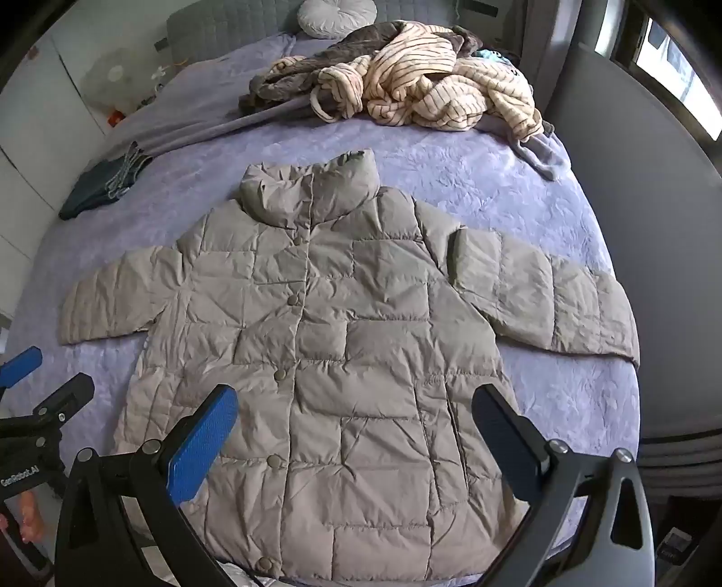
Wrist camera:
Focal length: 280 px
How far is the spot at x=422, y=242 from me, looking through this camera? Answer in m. Roughly 0.375 meters.
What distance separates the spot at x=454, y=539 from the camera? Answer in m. About 0.196 meters.
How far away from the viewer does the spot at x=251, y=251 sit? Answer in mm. About 402 millimeters from the camera.
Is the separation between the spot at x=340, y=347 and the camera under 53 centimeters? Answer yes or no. yes
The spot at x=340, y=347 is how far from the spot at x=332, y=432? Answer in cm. Best guess: 9.7 centimeters.
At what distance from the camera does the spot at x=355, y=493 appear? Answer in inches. Its depth is about 9.1 inches.
